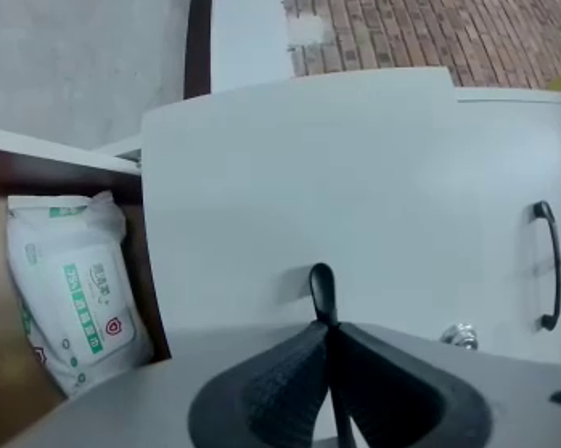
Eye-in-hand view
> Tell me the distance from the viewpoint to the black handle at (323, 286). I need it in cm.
10.8 cm
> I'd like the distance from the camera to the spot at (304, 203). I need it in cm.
11.6 cm
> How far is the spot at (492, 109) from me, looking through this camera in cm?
14.0 cm
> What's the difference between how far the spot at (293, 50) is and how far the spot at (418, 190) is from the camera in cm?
60.5 cm
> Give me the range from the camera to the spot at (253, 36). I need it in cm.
70.7 cm
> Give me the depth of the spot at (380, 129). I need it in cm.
10.8 cm
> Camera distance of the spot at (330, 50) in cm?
69.0 cm
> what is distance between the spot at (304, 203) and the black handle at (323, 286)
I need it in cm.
4.0 cm
